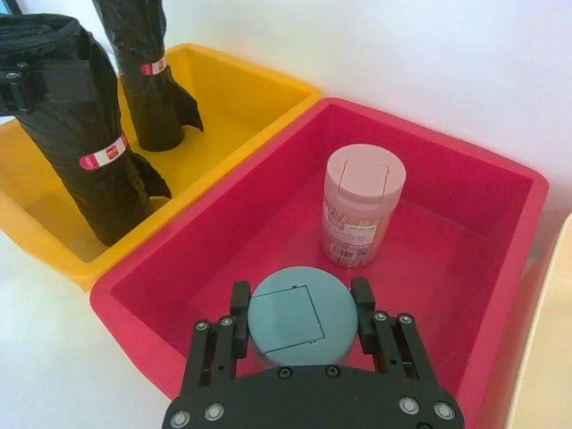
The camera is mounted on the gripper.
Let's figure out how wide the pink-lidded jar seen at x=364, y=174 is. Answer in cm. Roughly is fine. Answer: About 4 centimetres
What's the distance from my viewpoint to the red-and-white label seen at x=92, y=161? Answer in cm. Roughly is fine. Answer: About 21 centimetres
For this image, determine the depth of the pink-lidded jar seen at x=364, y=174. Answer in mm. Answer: About 217 millimetres
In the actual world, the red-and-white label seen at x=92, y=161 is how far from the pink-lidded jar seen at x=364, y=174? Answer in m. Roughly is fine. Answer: About 0.16 metres
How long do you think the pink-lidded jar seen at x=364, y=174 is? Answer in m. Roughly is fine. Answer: About 0.09 metres
